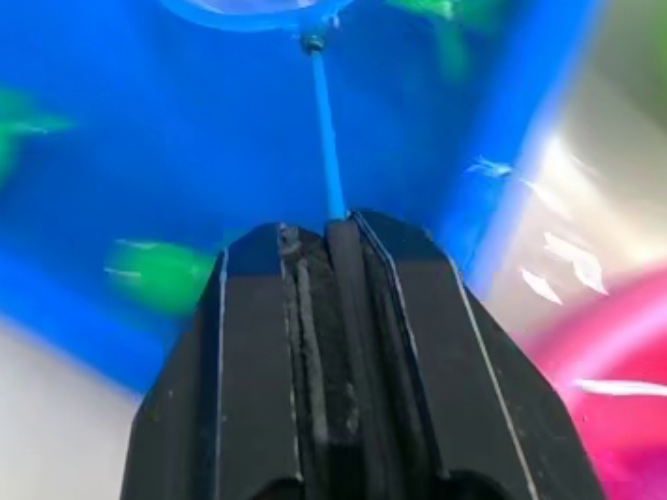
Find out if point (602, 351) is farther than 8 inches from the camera No.
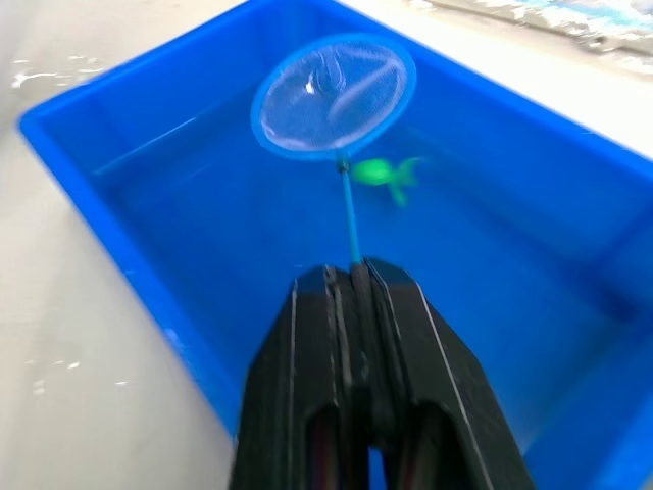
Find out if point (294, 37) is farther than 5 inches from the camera Yes.
